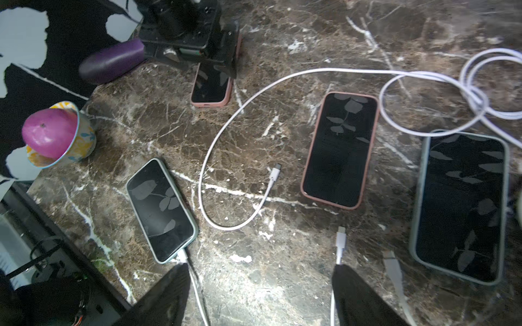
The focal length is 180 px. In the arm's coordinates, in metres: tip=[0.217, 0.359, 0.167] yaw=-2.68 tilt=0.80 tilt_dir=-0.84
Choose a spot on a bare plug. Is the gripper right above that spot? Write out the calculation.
Bare plug: at (340, 241)
Going straight down, the gripper lands at: (290, 246)
Error right in the image ~ 0.061 m
Error up in the image ~ 0.008 m
Image right, in the arm's axes = (cos(yaw), sin(yaw)) = (cos(-2.68), sin(-2.68)) = (-0.895, -0.445)
Image up, in the arm's axes = (-sin(yaw), cos(yaw)) = (0.445, -0.895)
Move = error right * image right + error up * image up = 0.061 * (-0.895, -0.445) + 0.008 * (0.445, -0.895) = (-0.051, -0.034) m
Goal = tip + move = (0.217, 0.359) + (-0.051, -0.034) = (0.166, 0.325) m
Distance to move = sqrt((-0.051)**2 + (-0.034)**2) = 0.061 m
Lined up (within 0.02 m)? 0.061 >= 0.02, so no
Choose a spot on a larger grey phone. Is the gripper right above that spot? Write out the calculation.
Larger grey phone: at (459, 205)
Going straight down, the gripper lands at: (290, 246)
Error right in the image ~ 0.188 m
Error up in the image ~ 0.045 m
Image right, in the arm's axes = (cos(yaw), sin(yaw)) = (cos(-2.68), sin(-2.68)) = (-0.895, -0.445)
Image up, in the arm's axes = (-sin(yaw), cos(yaw)) = (0.445, -0.895)
Move = error right * image right + error up * image up = 0.188 * (-0.895, -0.445) + 0.045 * (0.445, -0.895) = (-0.148, -0.124) m
Goal = tip + move = (0.217, 0.359) + (-0.148, -0.124) = (0.069, 0.235) m
Distance to move = sqrt((-0.148)**2 + (-0.124)**2) = 0.193 m
Lined up (within 0.02 m)? 0.193 >= 0.02, so no
